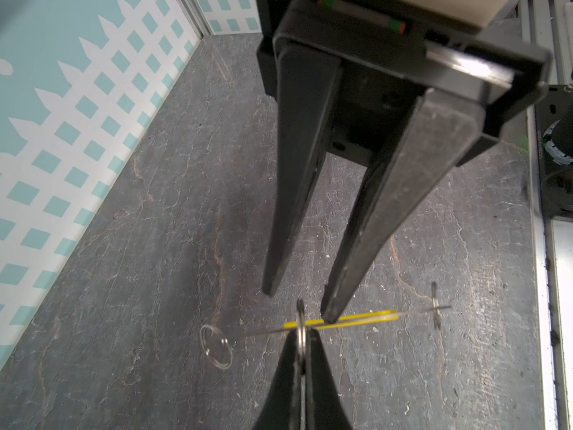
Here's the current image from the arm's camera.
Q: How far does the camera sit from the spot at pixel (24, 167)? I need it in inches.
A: 17
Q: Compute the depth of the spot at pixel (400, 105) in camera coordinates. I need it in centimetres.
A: 8
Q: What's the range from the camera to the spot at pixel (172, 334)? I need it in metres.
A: 0.36
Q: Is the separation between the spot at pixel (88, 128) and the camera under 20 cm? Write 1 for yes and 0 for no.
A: 0
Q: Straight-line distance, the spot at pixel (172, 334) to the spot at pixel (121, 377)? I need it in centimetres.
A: 9
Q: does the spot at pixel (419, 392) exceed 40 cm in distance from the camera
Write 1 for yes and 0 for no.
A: 0
